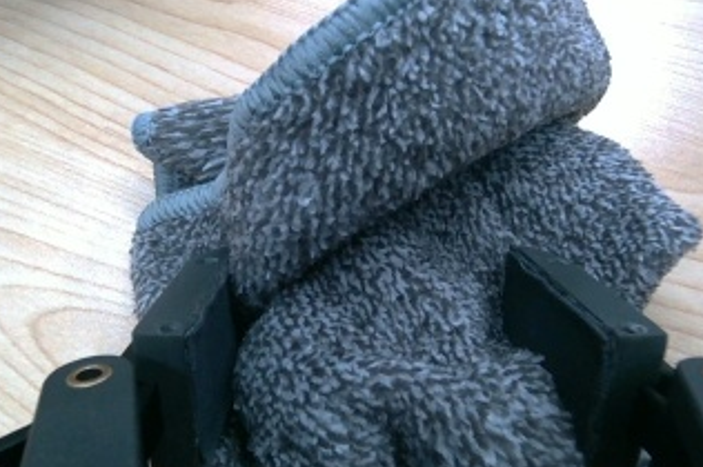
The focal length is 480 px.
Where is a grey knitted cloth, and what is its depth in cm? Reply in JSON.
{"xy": [399, 159], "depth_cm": 7.7}
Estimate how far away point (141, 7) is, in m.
0.177
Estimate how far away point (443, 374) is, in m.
0.072
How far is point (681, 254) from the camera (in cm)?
8.8
